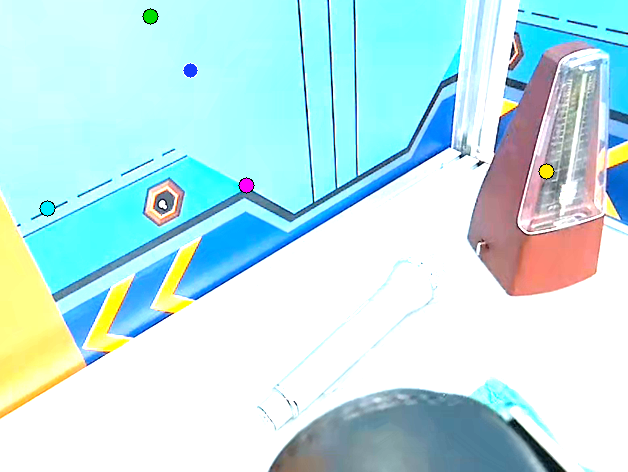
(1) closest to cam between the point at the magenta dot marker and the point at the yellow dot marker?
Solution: point at the yellow dot marker
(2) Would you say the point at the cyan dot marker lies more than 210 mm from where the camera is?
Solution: yes
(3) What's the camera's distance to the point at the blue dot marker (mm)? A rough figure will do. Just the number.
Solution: 513
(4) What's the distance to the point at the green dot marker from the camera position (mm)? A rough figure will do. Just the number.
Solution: 470
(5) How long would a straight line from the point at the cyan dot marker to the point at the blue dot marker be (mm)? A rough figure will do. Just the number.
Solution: 174
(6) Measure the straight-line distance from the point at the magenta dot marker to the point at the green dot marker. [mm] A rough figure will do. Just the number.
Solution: 193
